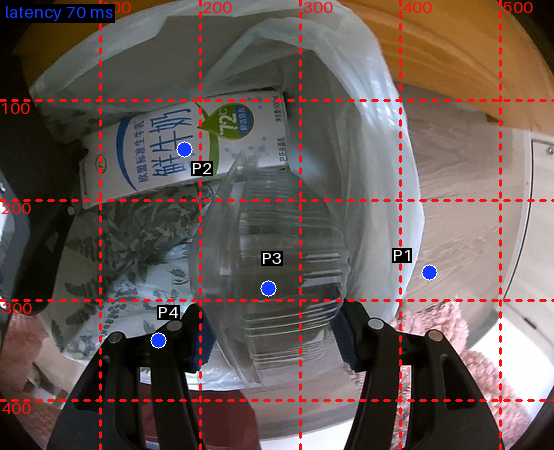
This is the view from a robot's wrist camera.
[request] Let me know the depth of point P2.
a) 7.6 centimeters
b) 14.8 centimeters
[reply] b
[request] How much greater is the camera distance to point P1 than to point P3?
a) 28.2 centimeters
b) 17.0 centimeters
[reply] a
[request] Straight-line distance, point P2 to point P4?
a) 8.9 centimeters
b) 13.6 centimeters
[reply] b
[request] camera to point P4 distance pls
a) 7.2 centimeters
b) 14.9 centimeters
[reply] a
